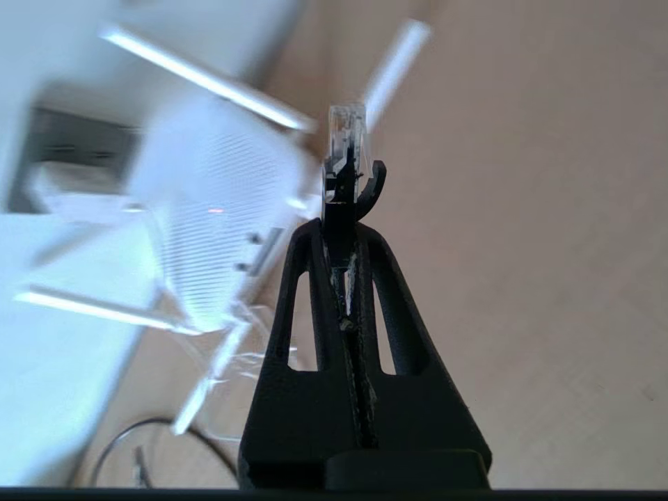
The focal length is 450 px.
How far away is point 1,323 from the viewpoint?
378 mm

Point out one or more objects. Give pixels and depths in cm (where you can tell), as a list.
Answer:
- ethernet cable (345, 150)
- router (214, 229): 46.9 cm
- wall socket (60, 157): 32.5 cm
- adapter (81, 206): 32.9 cm

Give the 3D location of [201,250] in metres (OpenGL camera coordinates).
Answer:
(-0.145, 0.000, -0.482)

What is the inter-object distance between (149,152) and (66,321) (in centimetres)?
19.6

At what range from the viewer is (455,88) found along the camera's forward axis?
0.363 metres

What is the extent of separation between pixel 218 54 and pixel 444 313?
0.928 feet

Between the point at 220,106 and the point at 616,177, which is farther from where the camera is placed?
the point at 220,106

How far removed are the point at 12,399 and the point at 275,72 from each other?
43.6 cm

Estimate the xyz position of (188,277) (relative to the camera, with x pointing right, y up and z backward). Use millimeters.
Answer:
(-162, -31, -492)

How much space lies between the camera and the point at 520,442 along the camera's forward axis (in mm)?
345

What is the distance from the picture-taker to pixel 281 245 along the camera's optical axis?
0.429 meters

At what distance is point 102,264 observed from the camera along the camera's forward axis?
16.34 inches

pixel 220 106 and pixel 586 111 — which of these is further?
pixel 220 106

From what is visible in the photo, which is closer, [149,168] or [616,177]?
[616,177]

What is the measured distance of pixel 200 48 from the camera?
35.5 cm

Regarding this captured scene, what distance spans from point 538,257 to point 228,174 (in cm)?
28.5

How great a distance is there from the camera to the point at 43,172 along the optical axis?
0.319 metres

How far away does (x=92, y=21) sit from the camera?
0.950 feet
